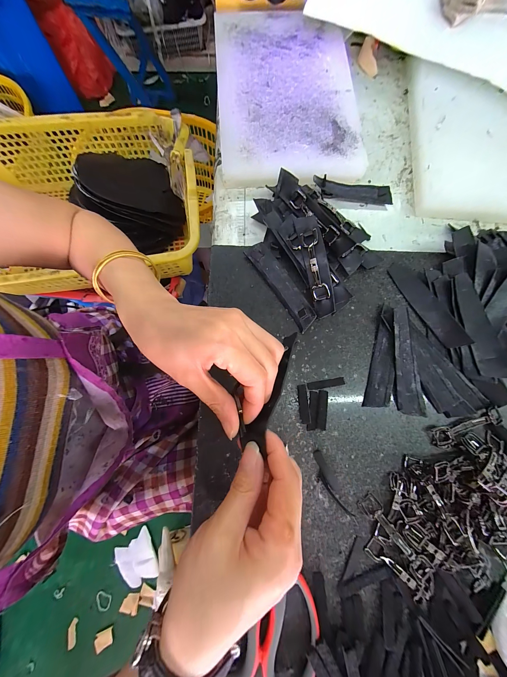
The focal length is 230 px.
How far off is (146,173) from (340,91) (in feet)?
1.354

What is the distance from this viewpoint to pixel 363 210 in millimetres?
326

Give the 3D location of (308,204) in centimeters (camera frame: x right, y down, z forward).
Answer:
(6.6, -15.9, 27.1)

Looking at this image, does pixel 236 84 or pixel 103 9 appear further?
pixel 103 9

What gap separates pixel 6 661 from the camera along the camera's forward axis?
2.542 ft

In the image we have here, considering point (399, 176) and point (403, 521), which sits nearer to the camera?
point (403, 521)

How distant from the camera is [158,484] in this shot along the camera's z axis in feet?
1.055

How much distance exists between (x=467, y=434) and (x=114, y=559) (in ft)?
4.048

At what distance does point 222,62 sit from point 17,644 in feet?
5.689

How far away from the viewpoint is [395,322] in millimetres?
252

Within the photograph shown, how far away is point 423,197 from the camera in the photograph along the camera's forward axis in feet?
1.041

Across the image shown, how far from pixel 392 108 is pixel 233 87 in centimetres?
25.2

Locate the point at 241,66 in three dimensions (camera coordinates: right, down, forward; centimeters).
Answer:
(-1.7, -40.1, 33.9)

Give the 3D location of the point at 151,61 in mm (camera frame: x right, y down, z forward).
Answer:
(-564, -1528, 1265)

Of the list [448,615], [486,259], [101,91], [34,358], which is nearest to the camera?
[34,358]

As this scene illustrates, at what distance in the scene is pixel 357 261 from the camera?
0.901 ft

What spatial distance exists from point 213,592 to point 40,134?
0.797m

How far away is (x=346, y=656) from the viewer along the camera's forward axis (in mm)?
191

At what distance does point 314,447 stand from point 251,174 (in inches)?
13.84

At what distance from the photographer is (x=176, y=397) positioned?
0.372 m

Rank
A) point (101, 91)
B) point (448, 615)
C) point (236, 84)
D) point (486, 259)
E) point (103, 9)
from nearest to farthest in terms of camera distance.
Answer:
point (448, 615)
point (486, 259)
point (236, 84)
point (103, 9)
point (101, 91)

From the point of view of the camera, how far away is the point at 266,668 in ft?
0.638

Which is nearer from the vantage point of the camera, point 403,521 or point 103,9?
point 403,521
